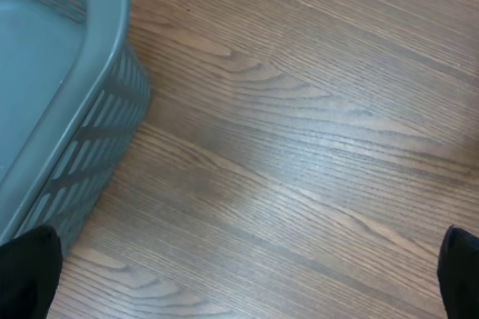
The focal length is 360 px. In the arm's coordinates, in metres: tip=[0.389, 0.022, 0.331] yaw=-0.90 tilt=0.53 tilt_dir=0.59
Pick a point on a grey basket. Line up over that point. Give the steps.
Grey basket: pixel (18, 85)
Spot straight below the gripper: (232, 170)
Error right in the picture ≈ -0.260 m
Error up in the picture ≈ 0.098 m
Picture right, in the arm's axes = (cos(yaw), sin(yaw)) = (cos(-0.90), sin(-0.90)) = (0.622, -0.783)
Picture up, in the arm's axes = (-sin(yaw), cos(yaw)) = (0.783, 0.622)
Move = error right × picture right + error up × picture up = -0.260 × (0.622, -0.783) + 0.098 × (0.783, 0.622) = (-0.085, 0.265) m
Goal = tip + move = (0.389, 0.022) + (-0.085, 0.265) = (0.304, 0.287) m
Length of the move = √((-0.085)² + 0.265²) = 0.278 m
Lined up before moving (within 0.02 m)? 0.278 ≥ 0.02, so no
